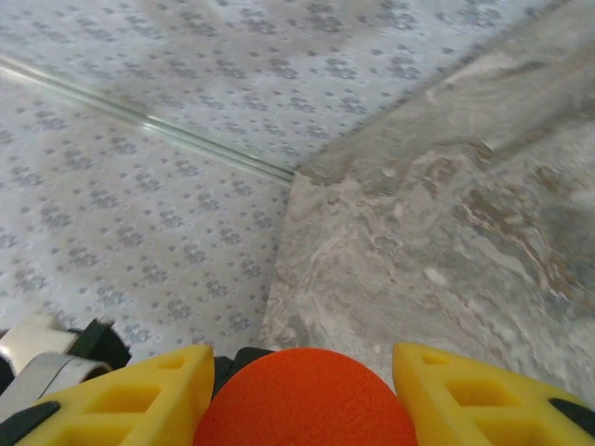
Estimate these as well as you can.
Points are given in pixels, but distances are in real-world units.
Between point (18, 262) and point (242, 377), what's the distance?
about 71.7 cm
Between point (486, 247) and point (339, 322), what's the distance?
about 23.6 cm
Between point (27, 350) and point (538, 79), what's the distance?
about 42.5 cm
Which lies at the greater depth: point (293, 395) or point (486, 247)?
point (486, 247)
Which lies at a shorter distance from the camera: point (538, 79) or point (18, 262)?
point (538, 79)
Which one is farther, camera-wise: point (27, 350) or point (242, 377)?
point (27, 350)
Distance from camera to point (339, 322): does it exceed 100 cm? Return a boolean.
false
